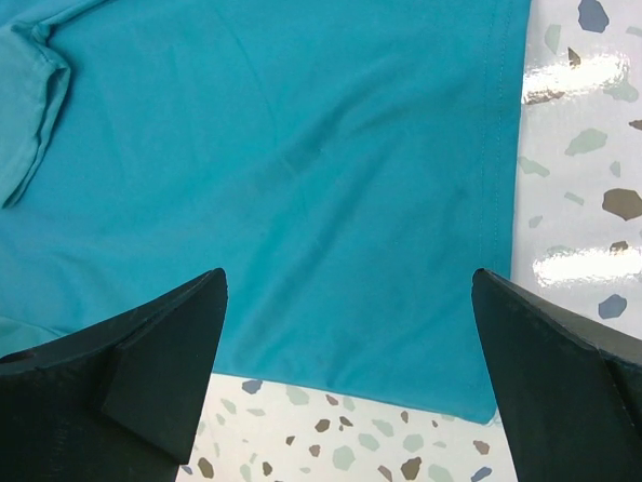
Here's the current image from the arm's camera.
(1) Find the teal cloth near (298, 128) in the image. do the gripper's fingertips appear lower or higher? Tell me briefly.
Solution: The gripper's fingertips are lower in the image.
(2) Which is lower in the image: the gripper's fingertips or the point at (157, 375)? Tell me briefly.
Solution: In the image, the point at (157, 375) appears lower than the gripper's fingertips.
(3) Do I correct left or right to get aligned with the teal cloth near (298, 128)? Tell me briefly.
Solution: Left, that's it.
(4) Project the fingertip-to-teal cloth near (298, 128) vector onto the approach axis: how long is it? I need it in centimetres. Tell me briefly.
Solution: Close to 14.3 centimeters.
